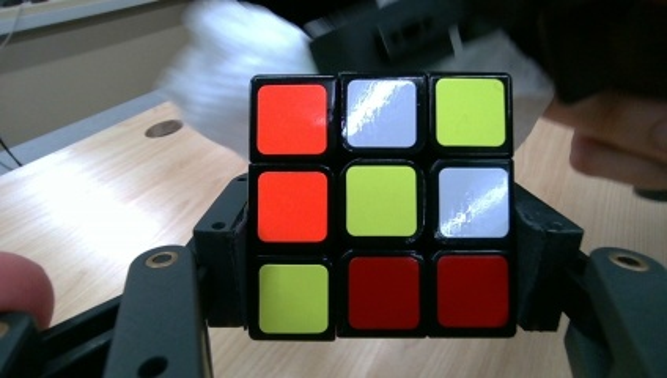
Compute the depth of the scrambled colour cube located at <381, 207> in camera coordinates. In cm, please. Use a full sentence.
Answer: The estimated depth of the scrambled colour cube located at <381, 207> from the camera is 7.7 cm.
which is deeper the point at <70, 68> or the point at <81, 196>
Use a full sentence.
Answer: Measured from the camera, the farther of the point at <70, 68> and the point at <81, 196> is the point at <70, 68>.
Find the distance between the point at <68, 208> and the camera. In cm, please. Use a full sentence.
Answer: The distance between the lens and the point at <68, 208> is 31.7 cm.
Say the depth of the point at <38, 203>. In cm, please. Use a full sentence.
Answer: From the lens, the point at <38, 203> is about 32.9 cm away.
What's the camera depth reading for the point at <197, 328>, in cm? Use a full sentence.
Answer: The distance between the lens and the point at <197, 328> is 5.2 cm.
